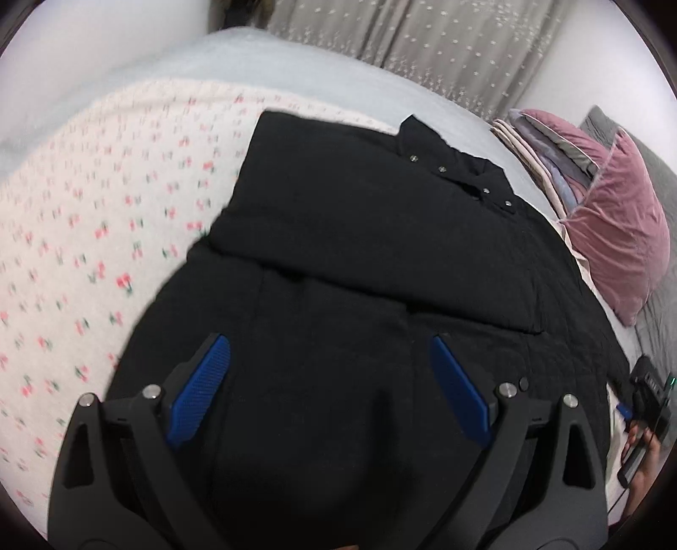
[INFO] far object the surface at (316, 201) vs the surface at (282, 379): the surface at (316, 201)
[INFO] the surface at (393, 289) → the large black garment seen at (360, 236) length: 4.4 cm
[INFO] front-most of the surface at (362, 68), the surface at (301, 420): the surface at (301, 420)
[INFO] the large black garment seen at (360, 236) distance from lens: 18.5 cm
[INFO] greater camera distance (the surface at (393, 289), the surface at (444, 237)): the surface at (444, 237)
